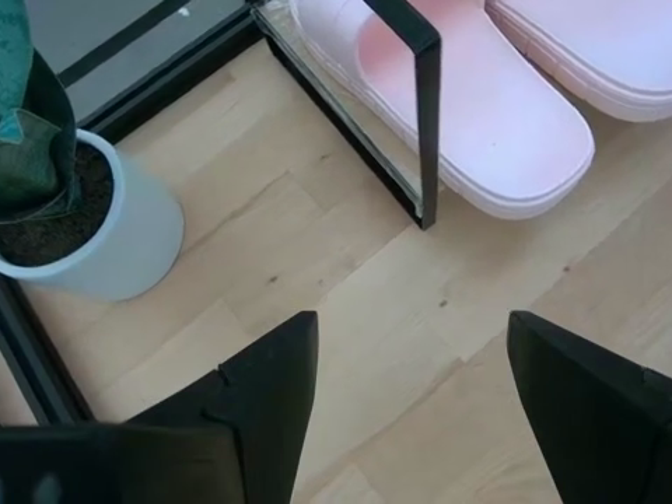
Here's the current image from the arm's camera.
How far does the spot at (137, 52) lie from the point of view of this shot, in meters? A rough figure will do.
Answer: 0.39
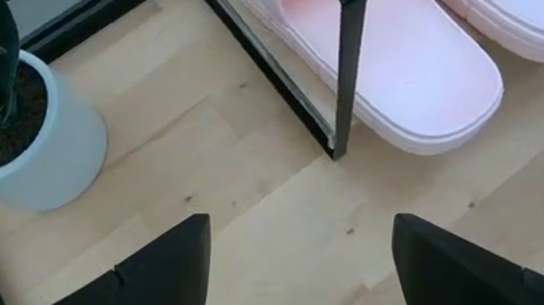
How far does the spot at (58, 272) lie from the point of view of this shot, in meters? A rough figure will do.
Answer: 0.31
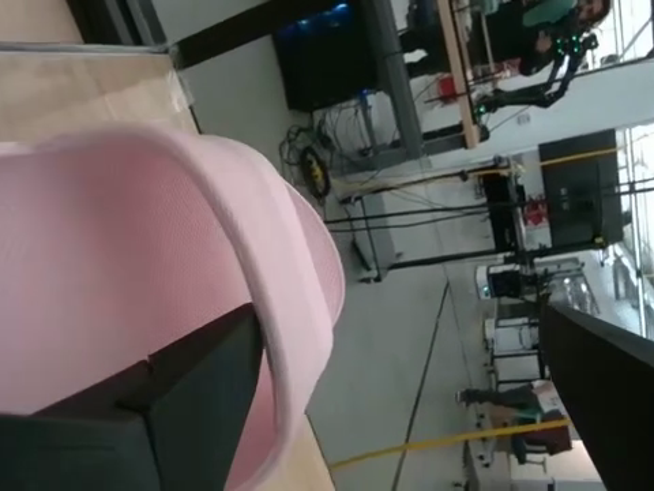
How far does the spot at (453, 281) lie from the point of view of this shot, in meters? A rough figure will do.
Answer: 4.94
